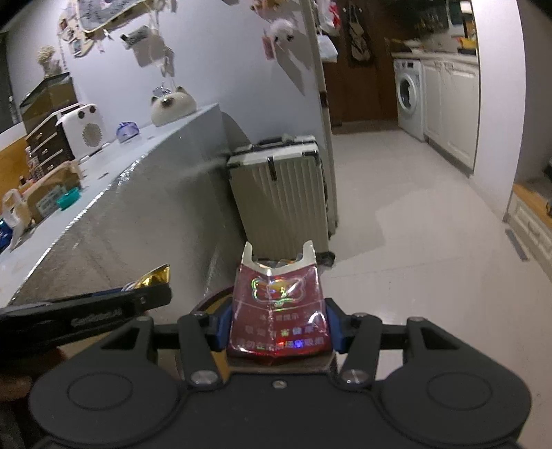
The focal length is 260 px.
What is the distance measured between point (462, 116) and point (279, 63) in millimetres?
1385

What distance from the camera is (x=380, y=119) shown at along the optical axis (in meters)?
2.73

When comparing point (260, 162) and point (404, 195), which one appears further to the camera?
point (404, 195)

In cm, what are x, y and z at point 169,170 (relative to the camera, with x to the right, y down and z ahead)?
(-25.8, -16.0, 53.1)

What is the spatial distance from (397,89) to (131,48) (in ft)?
8.30

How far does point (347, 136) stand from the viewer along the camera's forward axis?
250.9cm

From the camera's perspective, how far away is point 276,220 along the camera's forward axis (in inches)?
40.05

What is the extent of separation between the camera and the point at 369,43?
7.087 ft

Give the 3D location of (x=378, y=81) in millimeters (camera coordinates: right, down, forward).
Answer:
(1121, -1858, 2435)

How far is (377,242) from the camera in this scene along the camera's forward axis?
47.46 inches

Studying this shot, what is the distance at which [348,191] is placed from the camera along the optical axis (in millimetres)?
1623

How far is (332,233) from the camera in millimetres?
1302

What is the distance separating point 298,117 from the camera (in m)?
0.96

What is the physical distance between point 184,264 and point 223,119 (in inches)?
27.73

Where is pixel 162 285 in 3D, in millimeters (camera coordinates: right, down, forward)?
(-100, 37, 197)

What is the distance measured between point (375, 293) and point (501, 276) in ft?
2.10

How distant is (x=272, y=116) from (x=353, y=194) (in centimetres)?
81.7

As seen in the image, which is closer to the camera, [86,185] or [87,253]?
[87,253]

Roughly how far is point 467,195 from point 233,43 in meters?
1.59

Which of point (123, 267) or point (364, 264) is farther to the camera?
point (364, 264)

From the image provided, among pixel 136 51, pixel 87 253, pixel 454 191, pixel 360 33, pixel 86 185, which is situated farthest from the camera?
pixel 360 33

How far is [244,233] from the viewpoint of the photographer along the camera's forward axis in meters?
1.10

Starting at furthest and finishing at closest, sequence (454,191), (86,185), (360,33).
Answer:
(360,33) → (454,191) → (86,185)
